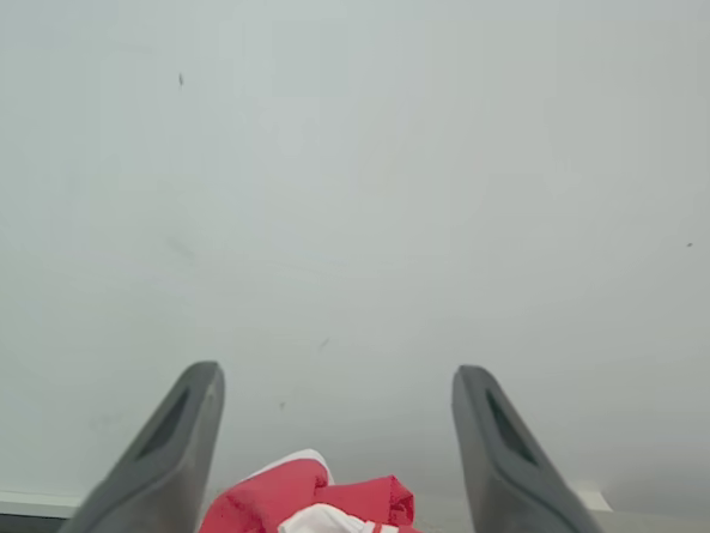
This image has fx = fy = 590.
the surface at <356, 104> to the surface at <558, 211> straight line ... 18.8 centimeters
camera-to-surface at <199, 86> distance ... 44.2 centimeters
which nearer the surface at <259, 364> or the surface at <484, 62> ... The surface at <484, 62>
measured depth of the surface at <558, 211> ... 49.6 centimeters
